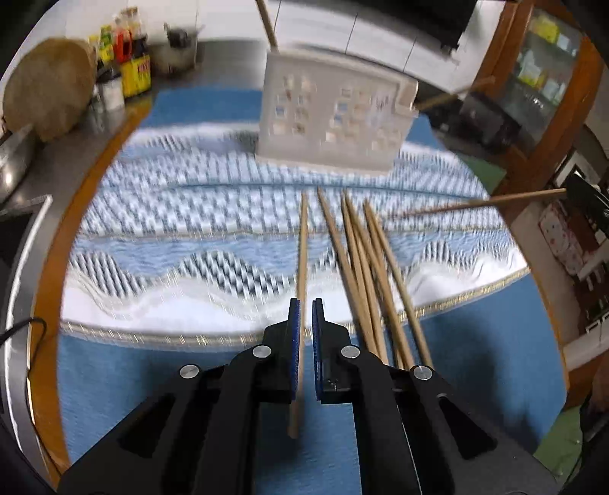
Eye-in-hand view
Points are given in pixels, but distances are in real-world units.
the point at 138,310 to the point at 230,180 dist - 6.7 in
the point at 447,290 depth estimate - 8.9 in
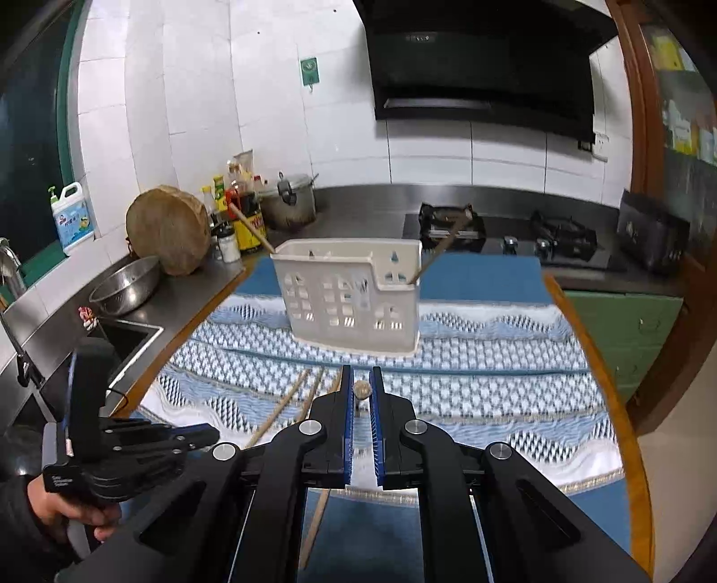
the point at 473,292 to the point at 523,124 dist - 31.2 in
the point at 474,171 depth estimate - 36.6 in
